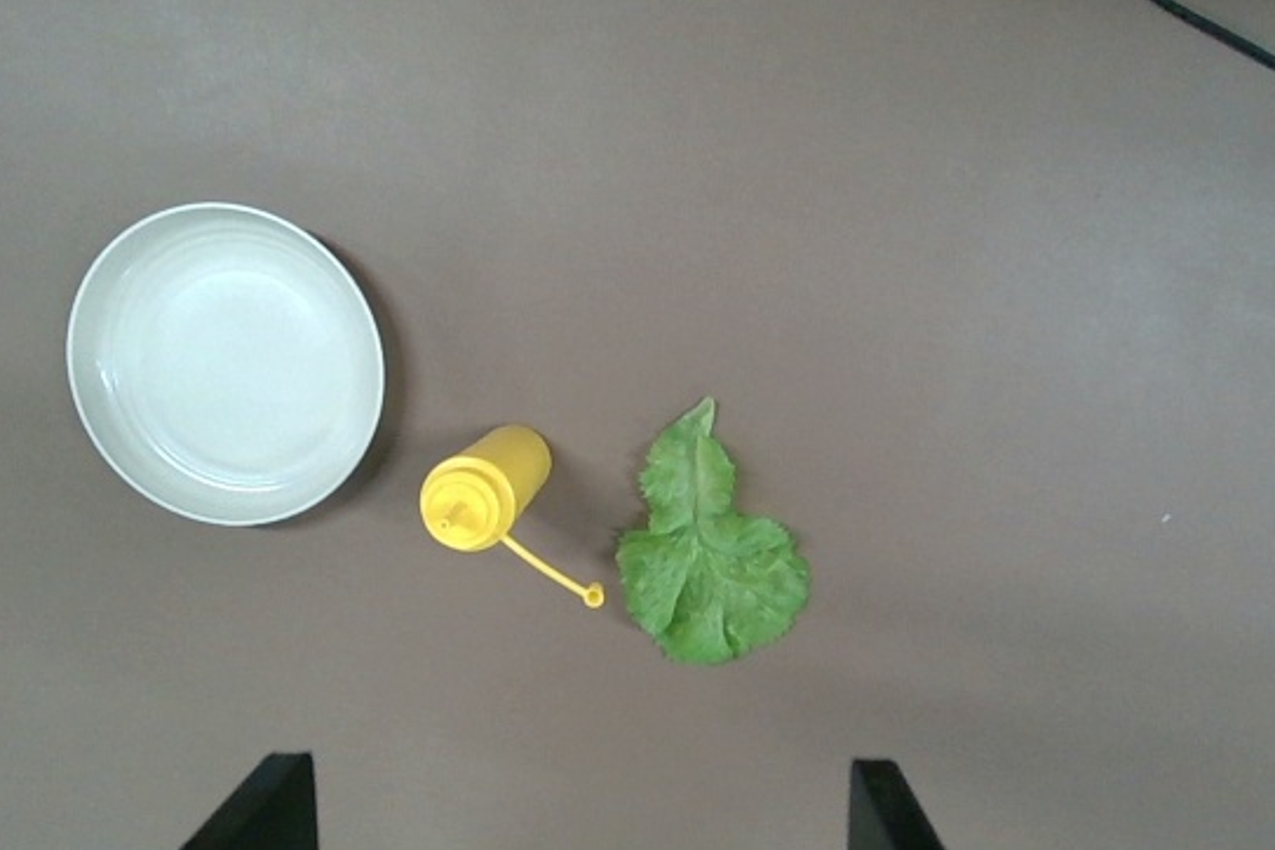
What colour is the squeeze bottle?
The squeeze bottle is yellow.
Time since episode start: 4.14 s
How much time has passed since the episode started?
4.14 s have passed since the episode started.
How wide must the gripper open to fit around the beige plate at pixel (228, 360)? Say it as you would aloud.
two hundred one millimetres
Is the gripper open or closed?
The gripper is open, with its two jaws well apart.
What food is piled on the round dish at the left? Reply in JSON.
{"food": null, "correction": "The round dish is empty; there is no food on it."}
